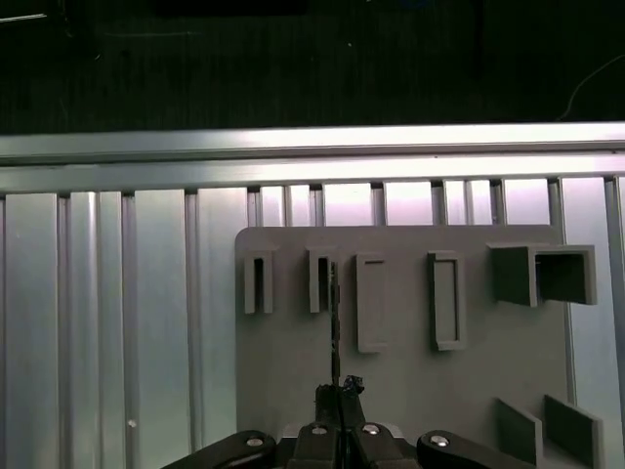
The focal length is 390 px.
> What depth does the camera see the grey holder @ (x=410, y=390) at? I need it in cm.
Its depth is about 23.6 centimetres.
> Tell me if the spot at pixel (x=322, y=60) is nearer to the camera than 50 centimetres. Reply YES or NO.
NO.
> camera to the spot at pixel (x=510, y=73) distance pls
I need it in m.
Close to 1.103 metres.
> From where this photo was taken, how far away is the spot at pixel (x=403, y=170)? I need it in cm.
It's roughly 24.9 centimetres from the lens.
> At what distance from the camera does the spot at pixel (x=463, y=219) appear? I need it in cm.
That's 24.8 centimetres.
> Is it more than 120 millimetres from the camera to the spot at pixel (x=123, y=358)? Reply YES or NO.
YES.
